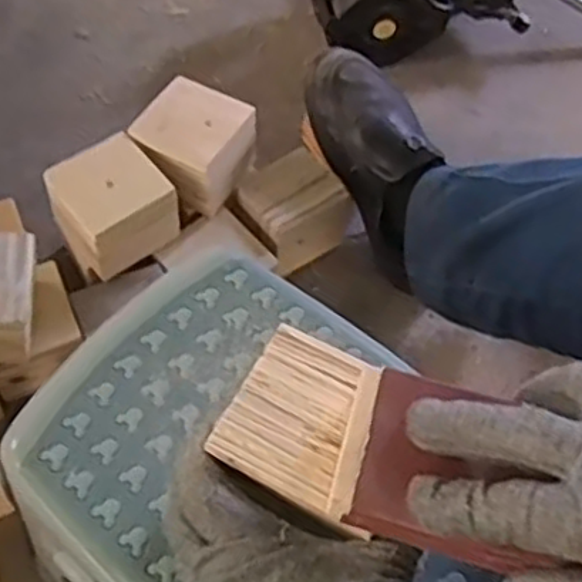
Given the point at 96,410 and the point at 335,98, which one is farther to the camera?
the point at 335,98

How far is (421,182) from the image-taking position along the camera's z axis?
0.85m

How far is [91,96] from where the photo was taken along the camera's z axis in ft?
3.57

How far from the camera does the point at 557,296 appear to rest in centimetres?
66.5

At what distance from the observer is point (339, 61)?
2.903 ft

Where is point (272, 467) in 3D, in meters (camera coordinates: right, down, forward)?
(-0.009, 0.087, 0.428)

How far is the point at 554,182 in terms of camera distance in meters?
0.70

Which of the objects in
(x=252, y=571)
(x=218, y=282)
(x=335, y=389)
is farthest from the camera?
(x=218, y=282)

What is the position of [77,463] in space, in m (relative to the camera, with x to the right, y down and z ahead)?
(-0.130, 0.104, 0.520)

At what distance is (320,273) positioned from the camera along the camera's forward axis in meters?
0.94

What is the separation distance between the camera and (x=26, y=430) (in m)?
0.56

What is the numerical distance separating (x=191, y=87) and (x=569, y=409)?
0.60m

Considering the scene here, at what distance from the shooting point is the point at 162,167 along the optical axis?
0.84m

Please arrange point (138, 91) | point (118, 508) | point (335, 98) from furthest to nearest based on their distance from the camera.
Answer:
point (138, 91) > point (335, 98) > point (118, 508)

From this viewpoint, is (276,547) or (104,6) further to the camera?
(104,6)

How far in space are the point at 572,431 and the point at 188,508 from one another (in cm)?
18.8

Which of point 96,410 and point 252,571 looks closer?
point 252,571

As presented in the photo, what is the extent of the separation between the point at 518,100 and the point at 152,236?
0.54 meters

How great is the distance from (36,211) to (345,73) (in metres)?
0.40

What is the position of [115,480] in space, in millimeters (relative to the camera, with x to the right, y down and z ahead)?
(-105, 114, 517)

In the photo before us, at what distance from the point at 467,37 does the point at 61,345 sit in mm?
676

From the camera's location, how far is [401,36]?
1115 millimetres

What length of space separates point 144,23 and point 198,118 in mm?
386
